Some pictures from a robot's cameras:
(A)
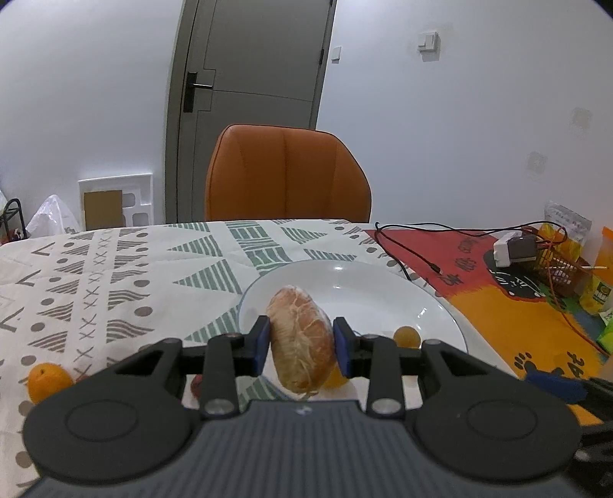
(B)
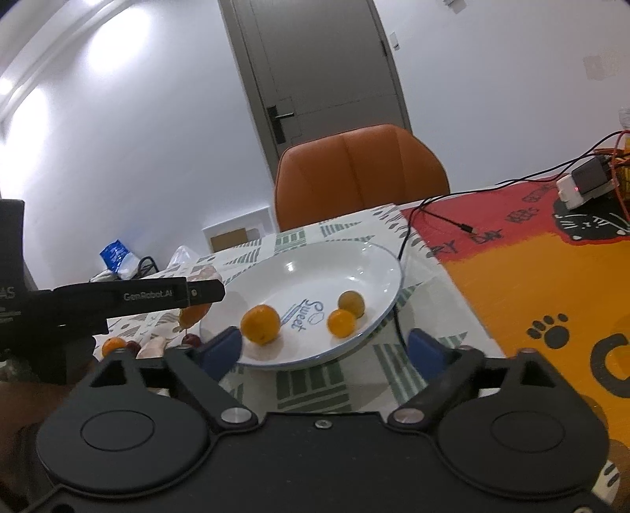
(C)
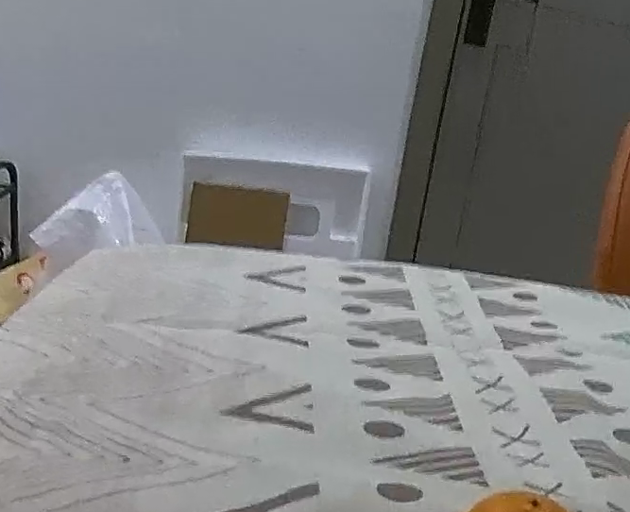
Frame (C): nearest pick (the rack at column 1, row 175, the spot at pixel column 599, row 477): the spot at pixel column 599, row 477
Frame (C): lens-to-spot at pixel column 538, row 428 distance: 0.31 m
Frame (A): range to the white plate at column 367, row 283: 0.31 m
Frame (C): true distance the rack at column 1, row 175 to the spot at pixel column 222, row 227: 0.64 m
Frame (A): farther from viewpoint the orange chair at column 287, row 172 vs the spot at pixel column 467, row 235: the orange chair at column 287, row 172
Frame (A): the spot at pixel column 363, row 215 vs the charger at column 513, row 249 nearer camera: the charger at column 513, row 249
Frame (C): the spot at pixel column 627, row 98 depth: 1.60 m
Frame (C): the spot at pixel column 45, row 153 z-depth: 1.74 m
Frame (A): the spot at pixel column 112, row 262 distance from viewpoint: 0.31 m
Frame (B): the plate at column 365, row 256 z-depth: 0.32 m
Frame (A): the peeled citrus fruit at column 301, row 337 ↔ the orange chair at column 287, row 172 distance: 0.68 m
